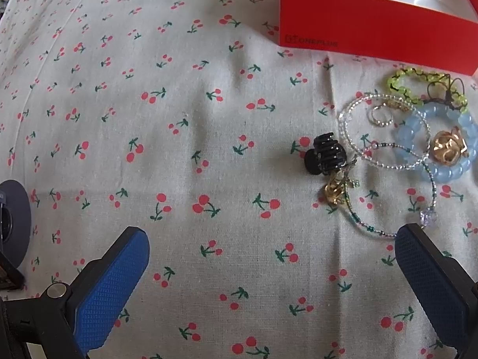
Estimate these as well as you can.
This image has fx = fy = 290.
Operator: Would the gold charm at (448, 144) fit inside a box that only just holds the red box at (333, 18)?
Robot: Yes
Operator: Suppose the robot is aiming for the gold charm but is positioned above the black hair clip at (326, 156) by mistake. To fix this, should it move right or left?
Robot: Right
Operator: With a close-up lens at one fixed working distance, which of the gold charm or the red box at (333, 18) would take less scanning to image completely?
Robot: The gold charm
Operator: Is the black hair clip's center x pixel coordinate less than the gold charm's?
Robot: Yes
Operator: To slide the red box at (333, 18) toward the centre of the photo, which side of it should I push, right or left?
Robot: Right
